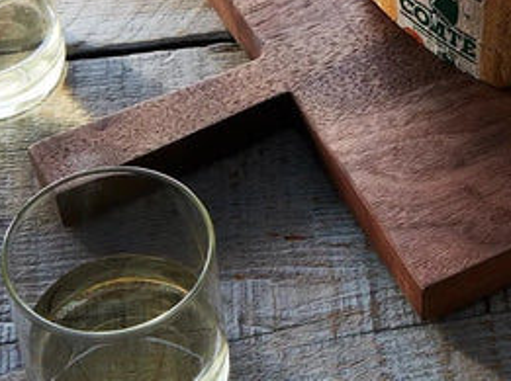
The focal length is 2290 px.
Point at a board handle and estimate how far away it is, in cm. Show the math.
Location: (169, 126)
Opposite edges: (34, 167), (286, 90)
Span in the image = √((286 - 34)² + (167 - 90)²) = 264 px
Actual span ≈ 10.1 cm
Depth = focal length · actual span / span in the image = 2290 · 10.1 / 264 = 87.6 cm
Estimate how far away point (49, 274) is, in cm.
82.6
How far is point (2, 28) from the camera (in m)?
0.890
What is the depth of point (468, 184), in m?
0.869
